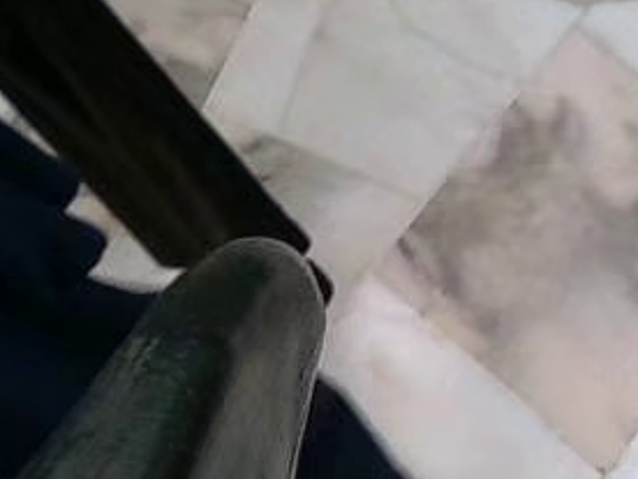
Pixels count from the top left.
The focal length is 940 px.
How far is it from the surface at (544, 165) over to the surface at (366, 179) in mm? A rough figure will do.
about 196 mm
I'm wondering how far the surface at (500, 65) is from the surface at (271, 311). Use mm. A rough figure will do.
about 999 mm
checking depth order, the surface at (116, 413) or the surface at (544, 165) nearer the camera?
the surface at (116, 413)
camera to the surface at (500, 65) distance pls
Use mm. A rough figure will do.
about 1039 mm
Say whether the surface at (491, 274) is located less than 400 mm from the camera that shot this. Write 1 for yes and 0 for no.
0
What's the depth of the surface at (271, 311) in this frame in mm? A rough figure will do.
about 84 mm
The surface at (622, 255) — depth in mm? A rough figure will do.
about 846 mm
